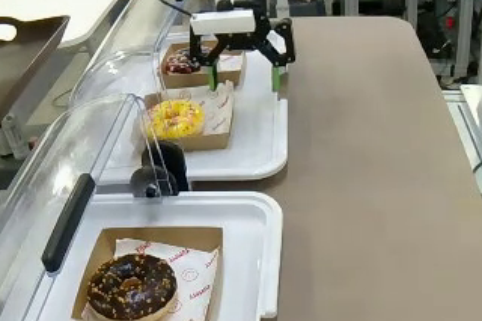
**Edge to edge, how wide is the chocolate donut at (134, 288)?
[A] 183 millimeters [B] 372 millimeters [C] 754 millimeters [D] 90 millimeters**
D

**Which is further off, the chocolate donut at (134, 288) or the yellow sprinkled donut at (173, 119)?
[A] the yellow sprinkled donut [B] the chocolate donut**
A

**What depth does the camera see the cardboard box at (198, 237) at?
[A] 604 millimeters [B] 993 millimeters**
A

